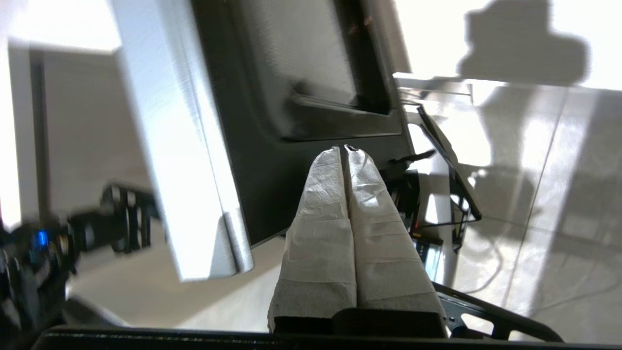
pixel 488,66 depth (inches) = 11.4
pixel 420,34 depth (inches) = 12.3
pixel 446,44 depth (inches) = 11.9
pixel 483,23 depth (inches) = 11.2
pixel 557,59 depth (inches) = 10.4
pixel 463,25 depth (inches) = 11.5
